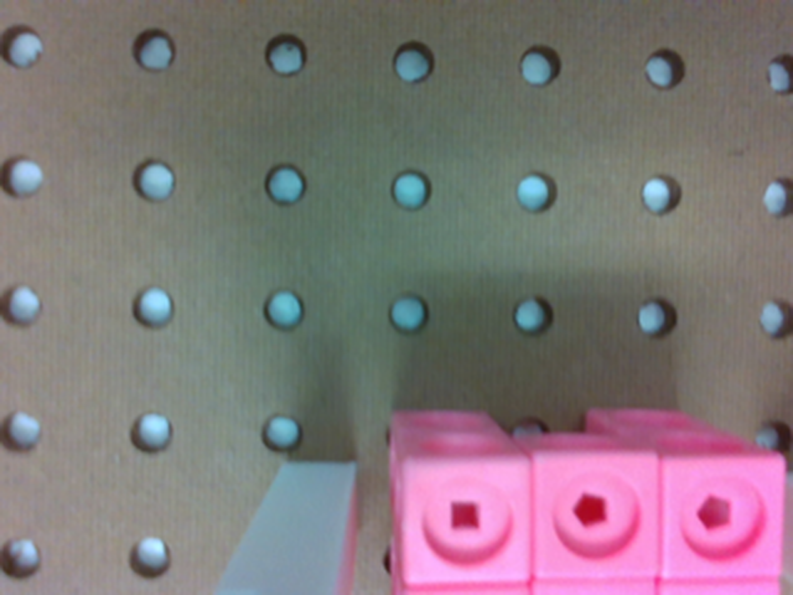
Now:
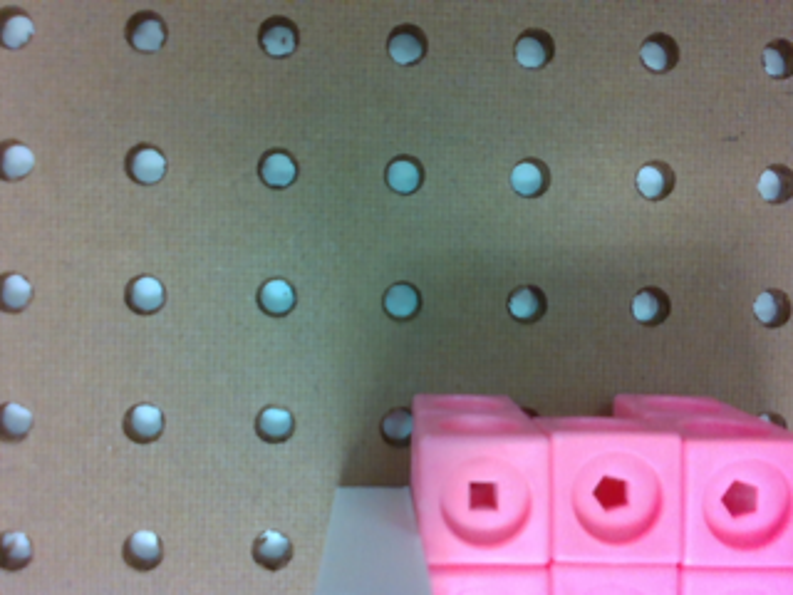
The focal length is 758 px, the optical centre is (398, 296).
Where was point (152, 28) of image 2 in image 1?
[159, 46]
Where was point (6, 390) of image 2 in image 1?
[13, 401]
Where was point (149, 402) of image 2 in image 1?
[157, 413]
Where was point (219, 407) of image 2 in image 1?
[226, 420]
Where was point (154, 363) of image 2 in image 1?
[163, 376]
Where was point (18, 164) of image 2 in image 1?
[26, 180]
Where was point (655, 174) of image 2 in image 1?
[661, 189]
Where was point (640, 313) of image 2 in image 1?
[647, 324]
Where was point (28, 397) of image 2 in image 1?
[36, 408]
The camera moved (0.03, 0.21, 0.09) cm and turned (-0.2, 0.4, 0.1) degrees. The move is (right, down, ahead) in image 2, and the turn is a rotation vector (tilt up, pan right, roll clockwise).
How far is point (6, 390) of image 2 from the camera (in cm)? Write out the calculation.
Match in image 1: (13, 401)
Lens distortion: small
With the camera's turn undone = (13, 401) rotated by (0.2, -0.4, -0.1) degrees = (7, 399)
Disparity in y = 399 - 390 = 9 px, too small to triangulate
Depth ~ 14.9 cm
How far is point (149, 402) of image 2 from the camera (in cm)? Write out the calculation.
Match in image 1: (157, 413)
Lens distortion: small
With the camera's turn undone = (157, 413) rotated by (0.2, -0.4, -0.1) degrees = (151, 411)
Disparity in y = 411 - 402 = 9 px, too small to triangulate
Depth ~ 15.0 cm
